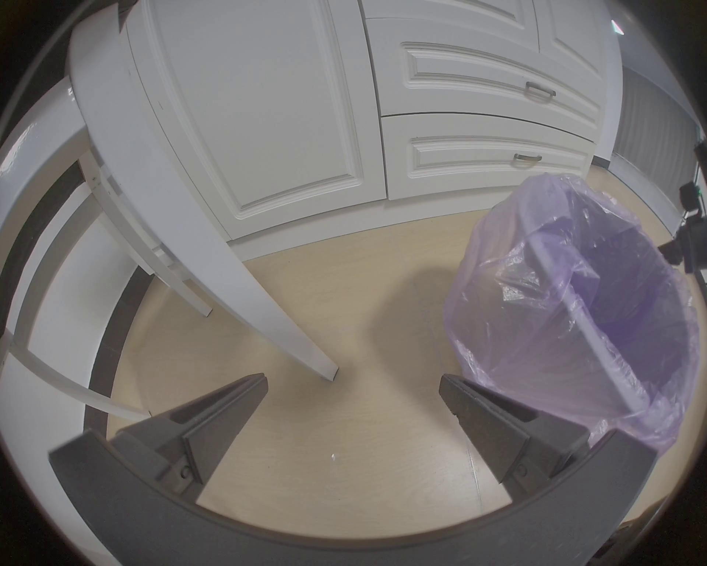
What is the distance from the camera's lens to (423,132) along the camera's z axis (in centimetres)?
30.2

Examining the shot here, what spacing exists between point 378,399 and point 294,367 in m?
0.150

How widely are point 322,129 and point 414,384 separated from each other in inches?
17.93

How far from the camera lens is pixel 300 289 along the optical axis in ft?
1.351

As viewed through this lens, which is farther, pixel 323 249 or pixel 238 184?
pixel 323 249

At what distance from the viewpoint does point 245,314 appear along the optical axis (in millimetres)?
117

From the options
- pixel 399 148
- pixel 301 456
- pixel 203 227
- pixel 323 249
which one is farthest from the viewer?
pixel 323 249

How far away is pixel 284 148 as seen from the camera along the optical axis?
30.2 cm

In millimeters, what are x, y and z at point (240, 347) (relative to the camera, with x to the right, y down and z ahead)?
(-230, 130, 345)

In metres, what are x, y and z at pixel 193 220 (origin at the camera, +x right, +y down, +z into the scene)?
(-0.078, -0.031, 0.074)

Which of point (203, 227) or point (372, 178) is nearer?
point (203, 227)

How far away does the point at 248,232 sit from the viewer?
433mm

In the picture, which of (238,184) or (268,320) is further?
(238,184)

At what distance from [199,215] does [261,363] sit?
0.316 m

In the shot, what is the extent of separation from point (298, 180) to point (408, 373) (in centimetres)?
41.2

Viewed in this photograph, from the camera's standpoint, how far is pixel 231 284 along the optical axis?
103 mm

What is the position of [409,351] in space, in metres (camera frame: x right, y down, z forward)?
(0.090, 0.108, 0.291)

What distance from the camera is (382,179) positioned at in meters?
0.379

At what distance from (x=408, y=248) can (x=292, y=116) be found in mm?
358

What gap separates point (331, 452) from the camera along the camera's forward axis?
216 millimetres

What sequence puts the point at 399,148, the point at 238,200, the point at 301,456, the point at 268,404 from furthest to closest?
1. the point at 238,200
2. the point at 399,148
3. the point at 268,404
4. the point at 301,456

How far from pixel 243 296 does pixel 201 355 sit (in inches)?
15.34

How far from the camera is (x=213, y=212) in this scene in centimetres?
37.1
